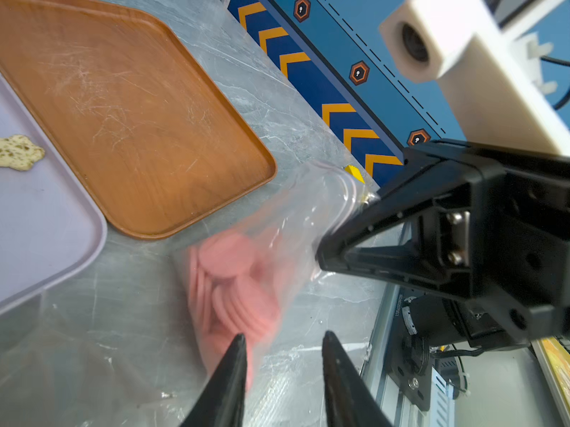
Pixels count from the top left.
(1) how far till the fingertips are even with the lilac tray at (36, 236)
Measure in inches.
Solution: Approx. 3.1 in.
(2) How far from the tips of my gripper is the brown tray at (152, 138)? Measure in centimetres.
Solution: Approx. 25.4 cm.
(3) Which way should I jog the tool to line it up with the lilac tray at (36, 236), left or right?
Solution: Left.
